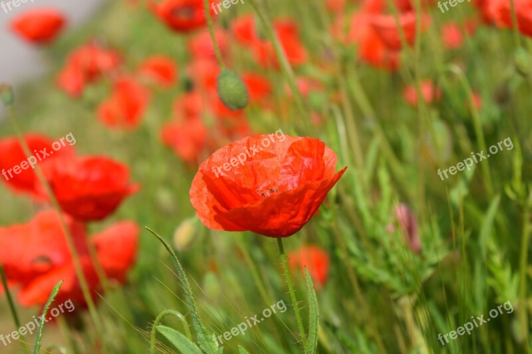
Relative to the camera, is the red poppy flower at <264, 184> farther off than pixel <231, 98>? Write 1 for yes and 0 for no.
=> 0
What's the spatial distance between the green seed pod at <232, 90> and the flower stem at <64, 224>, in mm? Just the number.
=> 111
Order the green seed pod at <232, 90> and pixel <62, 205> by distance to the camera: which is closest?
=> green seed pod at <232, 90>
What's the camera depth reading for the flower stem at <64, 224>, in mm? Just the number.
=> 499
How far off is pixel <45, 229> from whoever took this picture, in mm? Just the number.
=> 588
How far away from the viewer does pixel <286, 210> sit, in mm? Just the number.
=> 374
